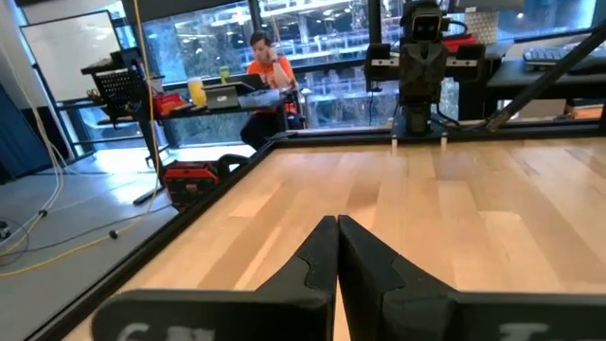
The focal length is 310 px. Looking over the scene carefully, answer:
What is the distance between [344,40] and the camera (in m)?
2.99

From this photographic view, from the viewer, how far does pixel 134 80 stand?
225.3cm

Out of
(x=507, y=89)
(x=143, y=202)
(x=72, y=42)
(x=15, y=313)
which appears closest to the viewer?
(x=507, y=89)

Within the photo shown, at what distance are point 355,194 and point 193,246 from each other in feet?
0.90

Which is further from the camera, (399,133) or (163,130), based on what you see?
(163,130)

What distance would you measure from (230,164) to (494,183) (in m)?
0.54

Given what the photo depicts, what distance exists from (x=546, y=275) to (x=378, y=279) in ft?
1.16

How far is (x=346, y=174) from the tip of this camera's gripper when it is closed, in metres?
0.52

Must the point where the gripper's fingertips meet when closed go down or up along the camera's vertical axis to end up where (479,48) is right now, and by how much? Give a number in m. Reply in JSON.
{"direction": "up", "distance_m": 0.229}

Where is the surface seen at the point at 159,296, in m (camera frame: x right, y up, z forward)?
(-0.017, -0.014, 0.035)

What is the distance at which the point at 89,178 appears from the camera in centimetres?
386.3

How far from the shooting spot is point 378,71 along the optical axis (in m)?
0.57

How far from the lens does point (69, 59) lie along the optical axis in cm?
366.2

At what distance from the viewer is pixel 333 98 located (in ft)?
10.56

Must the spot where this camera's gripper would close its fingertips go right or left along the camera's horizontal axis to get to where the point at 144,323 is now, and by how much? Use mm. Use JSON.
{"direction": "left", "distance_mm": 29}

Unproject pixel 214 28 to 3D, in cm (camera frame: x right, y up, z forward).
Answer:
(-97.2, 154.5, 324.7)

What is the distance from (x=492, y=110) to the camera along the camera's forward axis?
104.1cm

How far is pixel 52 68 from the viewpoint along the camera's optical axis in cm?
375.5

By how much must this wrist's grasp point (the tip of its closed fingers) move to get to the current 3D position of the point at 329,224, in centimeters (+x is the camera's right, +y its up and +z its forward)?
(-0.2, 0.3, -1.3)

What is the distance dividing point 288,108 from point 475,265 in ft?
8.34

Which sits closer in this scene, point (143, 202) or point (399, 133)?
point (399, 133)

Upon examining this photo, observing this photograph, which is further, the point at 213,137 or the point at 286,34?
the point at 213,137

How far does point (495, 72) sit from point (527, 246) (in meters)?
0.95

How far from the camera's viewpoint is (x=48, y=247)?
239.2 centimetres

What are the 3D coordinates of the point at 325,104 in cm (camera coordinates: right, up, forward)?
(21.0, 73.6, 326.6)

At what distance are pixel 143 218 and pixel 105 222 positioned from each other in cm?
35.1

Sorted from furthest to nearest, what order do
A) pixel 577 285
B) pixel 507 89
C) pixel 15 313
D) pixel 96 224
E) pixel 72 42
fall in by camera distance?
pixel 72 42
pixel 96 224
pixel 15 313
pixel 507 89
pixel 577 285
